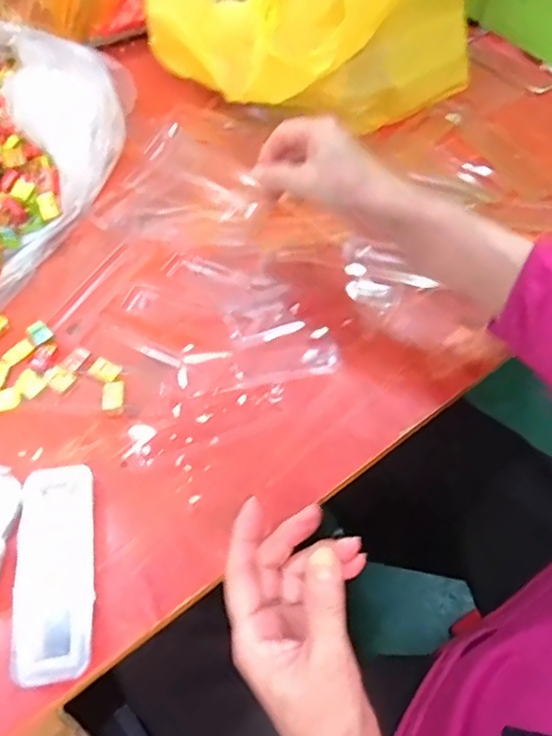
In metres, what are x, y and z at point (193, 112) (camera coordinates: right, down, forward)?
(-0.100, -0.305, 0.660)

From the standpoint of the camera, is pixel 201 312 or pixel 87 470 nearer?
pixel 87 470

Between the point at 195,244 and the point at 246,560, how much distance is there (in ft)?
1.081

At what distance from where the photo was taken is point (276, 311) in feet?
1.687

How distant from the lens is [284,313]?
51.4 cm

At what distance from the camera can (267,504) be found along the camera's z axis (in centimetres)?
41.5

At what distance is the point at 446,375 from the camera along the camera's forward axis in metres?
0.467

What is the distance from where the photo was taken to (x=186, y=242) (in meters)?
0.554

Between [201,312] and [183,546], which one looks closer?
[183,546]

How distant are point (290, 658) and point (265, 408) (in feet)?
0.652

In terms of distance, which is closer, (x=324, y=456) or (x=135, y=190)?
(x=324, y=456)

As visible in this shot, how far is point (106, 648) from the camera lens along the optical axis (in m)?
0.358

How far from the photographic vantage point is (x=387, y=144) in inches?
24.37

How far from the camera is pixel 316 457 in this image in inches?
17.24

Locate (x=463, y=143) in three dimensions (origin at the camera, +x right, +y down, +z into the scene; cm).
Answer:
(21.4, -25.7, 64.7)

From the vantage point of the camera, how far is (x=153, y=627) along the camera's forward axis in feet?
1.209

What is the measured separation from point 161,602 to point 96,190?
0.434m

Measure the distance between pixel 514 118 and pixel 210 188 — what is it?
1.228ft

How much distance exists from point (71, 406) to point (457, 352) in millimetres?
331

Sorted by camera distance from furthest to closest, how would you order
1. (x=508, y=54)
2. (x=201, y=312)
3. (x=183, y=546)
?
1. (x=508, y=54)
2. (x=201, y=312)
3. (x=183, y=546)

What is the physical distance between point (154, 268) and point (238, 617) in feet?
1.121

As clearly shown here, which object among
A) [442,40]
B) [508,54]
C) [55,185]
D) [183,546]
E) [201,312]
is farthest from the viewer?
[508,54]

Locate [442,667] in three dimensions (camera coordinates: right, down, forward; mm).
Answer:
(141, 255, 478)
